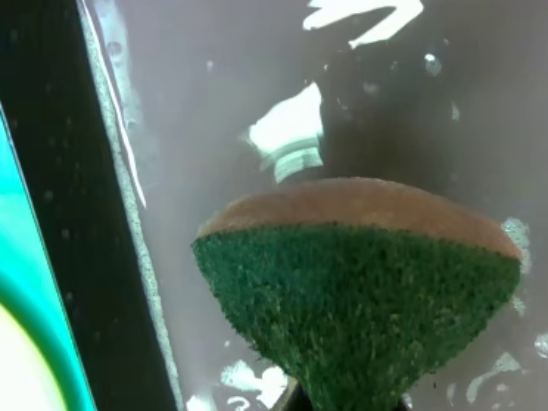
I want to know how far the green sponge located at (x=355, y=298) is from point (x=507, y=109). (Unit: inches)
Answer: 4.2in
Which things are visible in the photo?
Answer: The photo shows a two-toned sponge, a wet grey surface, and a black strip beside a turquoise area with a pale yellow patch.
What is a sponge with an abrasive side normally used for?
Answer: It is normally used for scrubbing and wiping surfaces or dishes clean.
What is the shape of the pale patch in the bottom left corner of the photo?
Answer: The visible part of the patch has a rounded, curved edge.
